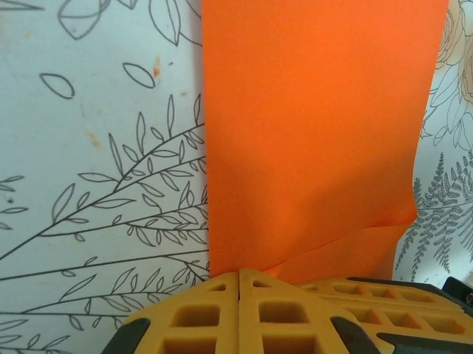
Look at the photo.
Question: pointing line of jaws within 0.038 metres of the orange sheet near (318, 85)
Return a boolean.
Answer: false

Question: What's the depth of the orange sheet near (318, 85) in this frame? Answer in a sentence.
Answer: Seen from the camera, the orange sheet near (318, 85) lies at a depth of 0.087 metres.

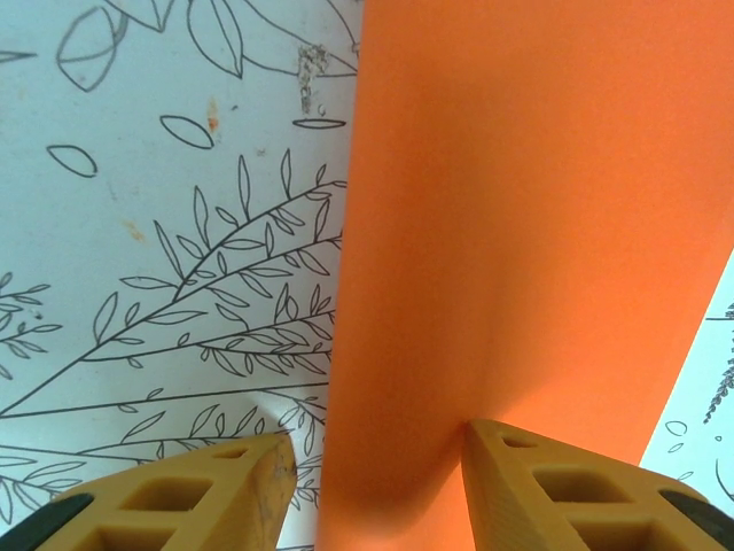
Question: pointing line of jaws within 0.027 metres of the orange sheet near (539, 234)
Return a boolean.
Answer: false

Question: What's the depth of the orange sheet near (539, 234) in this frame? Answer in a sentence.
Answer: Seen from the camera, the orange sheet near (539, 234) lies at a depth of 0.080 metres.

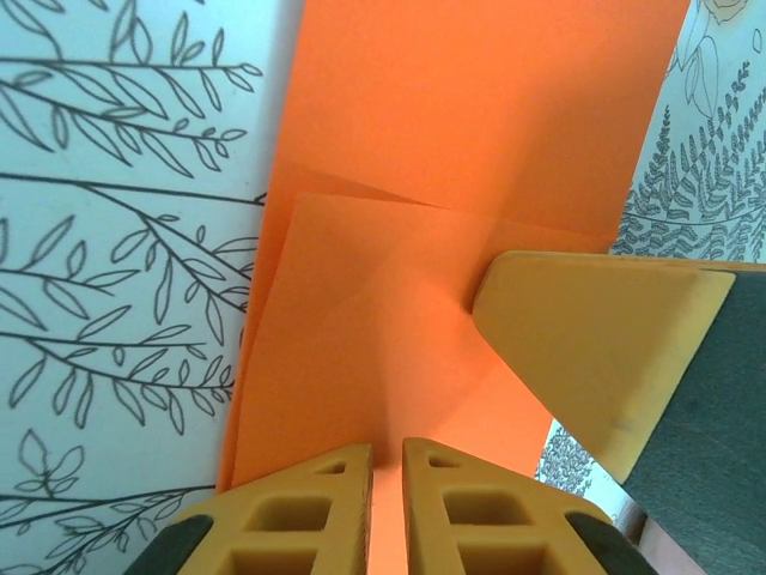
Question: What's the depth of the paper near (139, 107) in this frame? Answer in a sentence.
Answer: Seen from the camera, the paper near (139, 107) lies at a depth of 0.054 metres.

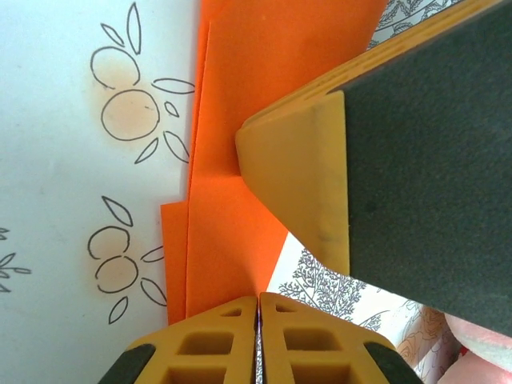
Question: What's the depth of the paper near (97, 82) in this frame? Answer in a sentence.
Answer: Seen from the camera, the paper near (97, 82) lies at a depth of 0.065 metres.

